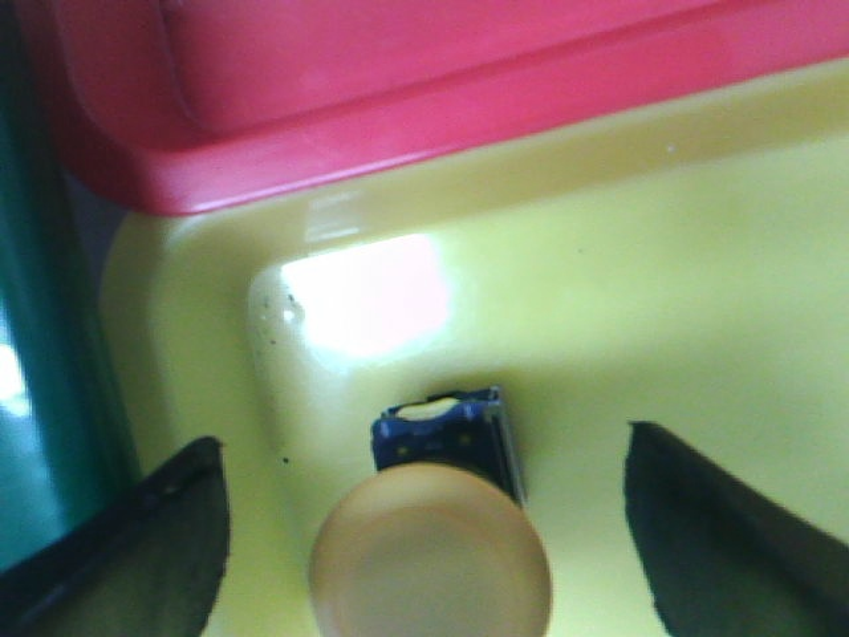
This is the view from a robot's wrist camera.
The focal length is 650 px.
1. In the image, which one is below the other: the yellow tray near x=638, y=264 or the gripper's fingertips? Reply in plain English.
The gripper's fingertips appear below the yellow tray near x=638, y=264 in the image.
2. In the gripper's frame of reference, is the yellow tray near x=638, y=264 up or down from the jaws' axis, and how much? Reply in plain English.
You'd move 0.021 m up.
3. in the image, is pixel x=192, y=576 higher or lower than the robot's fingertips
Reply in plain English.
In the image, pixel x=192, y=576 appears lower than the robot's fingertips.
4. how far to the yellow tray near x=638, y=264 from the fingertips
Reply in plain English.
0.085 m in a straight line.
